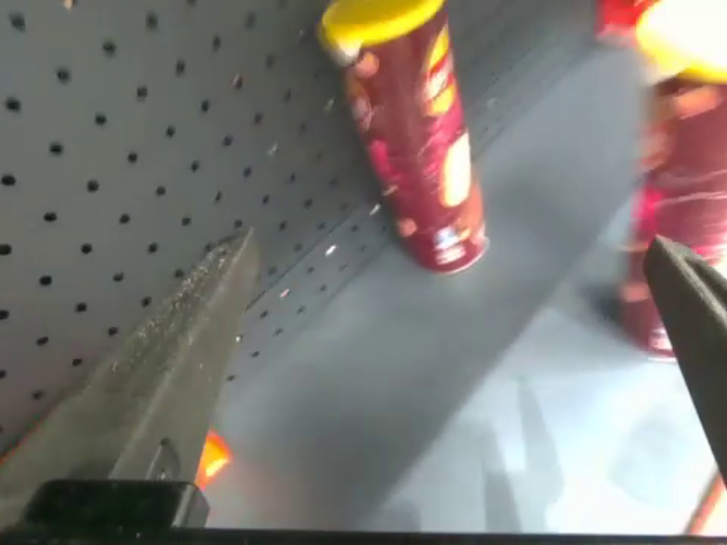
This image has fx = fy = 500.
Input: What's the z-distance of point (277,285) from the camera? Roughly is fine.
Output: 380 millimeters.
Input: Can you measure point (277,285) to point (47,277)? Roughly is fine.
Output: 145 millimeters.
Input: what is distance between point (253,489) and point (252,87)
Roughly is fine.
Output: 257 millimeters.
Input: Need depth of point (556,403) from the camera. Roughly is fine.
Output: 313 millimeters.
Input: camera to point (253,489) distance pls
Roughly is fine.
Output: 336 millimeters.
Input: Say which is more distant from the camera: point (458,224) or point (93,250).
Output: Point (458,224).
